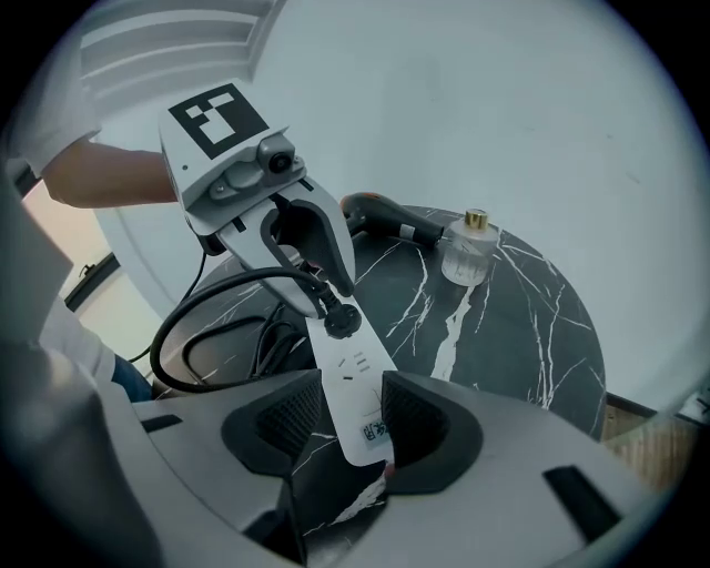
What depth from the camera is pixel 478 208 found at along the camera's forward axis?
16.85 inches

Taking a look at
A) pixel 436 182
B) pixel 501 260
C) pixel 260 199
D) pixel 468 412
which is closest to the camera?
pixel 468 412

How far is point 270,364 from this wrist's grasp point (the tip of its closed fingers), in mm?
94

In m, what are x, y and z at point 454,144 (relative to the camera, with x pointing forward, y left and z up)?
(0.365, -0.308, 0.432)

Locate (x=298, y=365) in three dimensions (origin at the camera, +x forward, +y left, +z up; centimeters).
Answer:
(15.3, 5.3, -7.7)

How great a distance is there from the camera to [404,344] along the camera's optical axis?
0.161 meters

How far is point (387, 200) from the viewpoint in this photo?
31.3 centimetres

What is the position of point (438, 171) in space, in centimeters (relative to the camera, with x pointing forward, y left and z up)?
(43.8, -27.8, 37.5)

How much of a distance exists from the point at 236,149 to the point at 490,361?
27.6cm

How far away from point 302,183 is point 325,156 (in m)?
0.680

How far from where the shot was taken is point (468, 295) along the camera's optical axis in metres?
0.197

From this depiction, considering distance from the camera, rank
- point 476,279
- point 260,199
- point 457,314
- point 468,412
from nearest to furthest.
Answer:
point 468,412 → point 260,199 → point 457,314 → point 476,279

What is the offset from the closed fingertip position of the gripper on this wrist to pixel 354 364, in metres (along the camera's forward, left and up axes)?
(0.016, -0.009, -0.006)

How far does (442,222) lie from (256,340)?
0.476 meters

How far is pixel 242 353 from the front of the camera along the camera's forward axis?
0.170 m

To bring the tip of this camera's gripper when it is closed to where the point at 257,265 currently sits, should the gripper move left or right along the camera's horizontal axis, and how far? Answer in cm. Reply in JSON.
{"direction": "left", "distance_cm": 5.9}

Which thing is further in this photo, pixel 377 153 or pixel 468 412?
pixel 377 153

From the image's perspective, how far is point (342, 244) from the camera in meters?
0.141

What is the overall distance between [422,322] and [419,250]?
0.551ft

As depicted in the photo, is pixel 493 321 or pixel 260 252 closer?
pixel 260 252

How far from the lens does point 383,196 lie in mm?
317

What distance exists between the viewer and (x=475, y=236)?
171 mm

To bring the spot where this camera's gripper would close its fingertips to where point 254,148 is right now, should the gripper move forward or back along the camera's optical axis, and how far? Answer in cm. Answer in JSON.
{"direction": "back", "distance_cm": 2.1}

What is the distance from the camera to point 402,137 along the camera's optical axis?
1.410 feet

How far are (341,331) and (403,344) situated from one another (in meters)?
0.067

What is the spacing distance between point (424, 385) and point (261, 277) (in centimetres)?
10.8

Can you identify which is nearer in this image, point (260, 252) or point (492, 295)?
point (260, 252)
